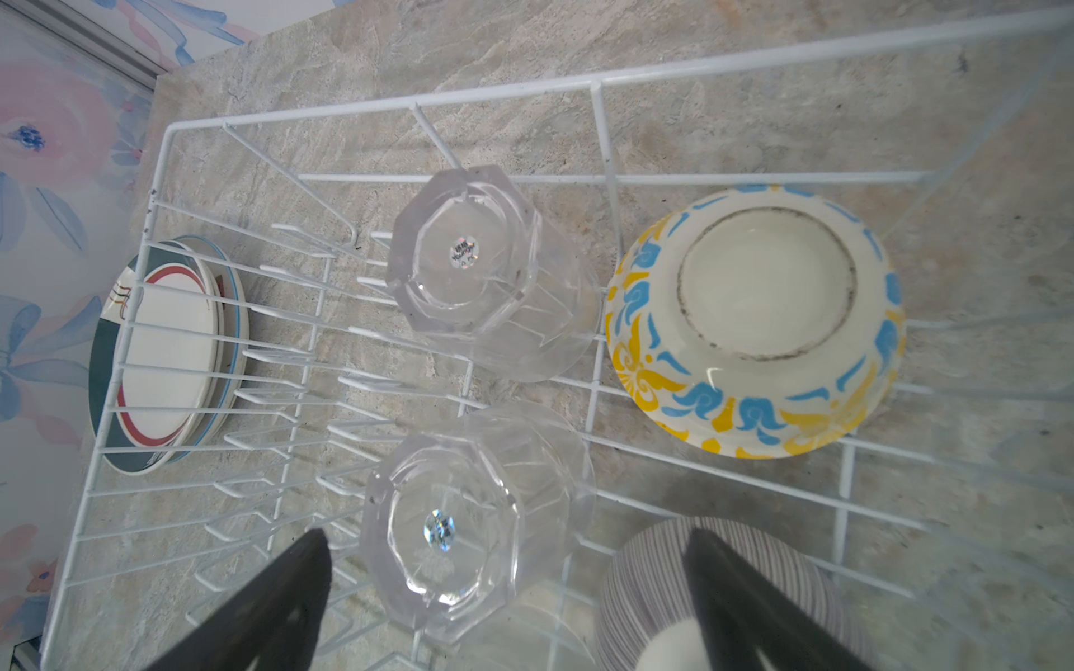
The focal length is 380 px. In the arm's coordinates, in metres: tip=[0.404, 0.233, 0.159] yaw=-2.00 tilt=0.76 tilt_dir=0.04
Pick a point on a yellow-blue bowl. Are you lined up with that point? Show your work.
Yellow-blue bowl: pixel (756, 319)
Going straight down, the gripper lands at: (566, 499)
Offset right in the picture ≈ 0.072 m
Offset up in the picture ≈ 0.062 m
Picture right, in the arm's axes = (cos(yaw), sin(yaw)) = (cos(-2.00), sin(-2.00)) = (-0.416, -0.909)
Picture up, in the arm's axes = (-sin(yaw), cos(yaw)) = (0.909, -0.416)
Move = offset right × picture right + offset up × picture up = 0.072 × (-0.416, -0.909) + 0.062 × (0.909, -0.416) = (0.026, -0.091) m
New position = tip + move = (0.404, 0.233) + (0.026, -0.091) = (0.430, 0.142) m
Length of the move = √(0.026² + (-0.091)²) = 0.095 m
Lined up (within 0.02 m)? 0.095 ≥ 0.02, so no
